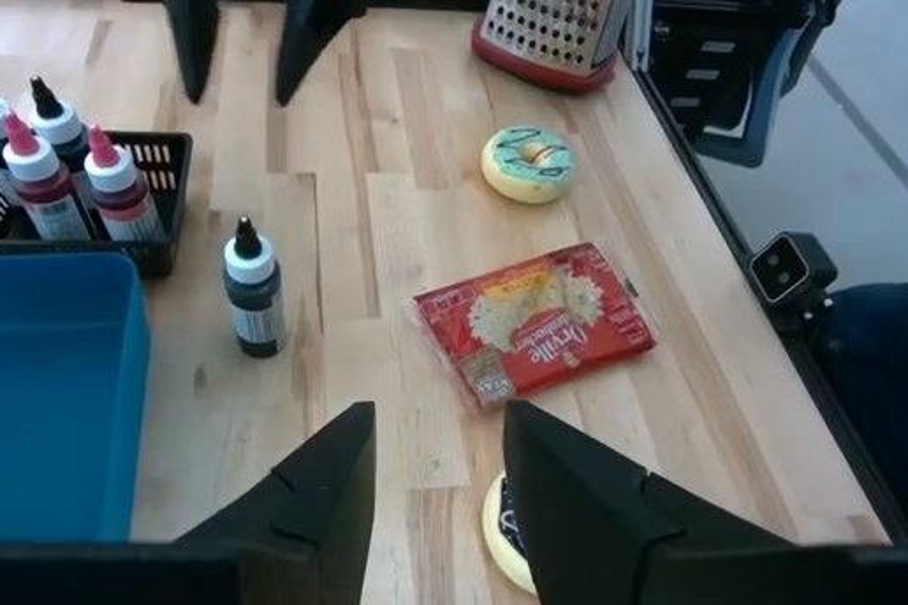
Prompt: Would a coin placed midway between the donut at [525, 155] and the small dark bottle at [252, 271] be on the left of the small dark bottle at [252, 271] in the photo?
Response: no

Prompt: Is it false that the small dark bottle at [252, 271] sits right of the photo's centre?
Response: yes

Prompt: Scrolling through this picture from its lower end, which of the donut or the small dark bottle at [252, 271] do you come across first?
Response: the small dark bottle

Prompt: Measuring the gap starting at the gripper and ending at the donut, which direction would the ruler point, from the camera's view, right or left?
Response: right

Prompt: A laser rangefinder at the camera fires one pulse that strikes both the donut and the small dark bottle at [252, 271]. Does the reflection off the donut come back later?
Response: yes

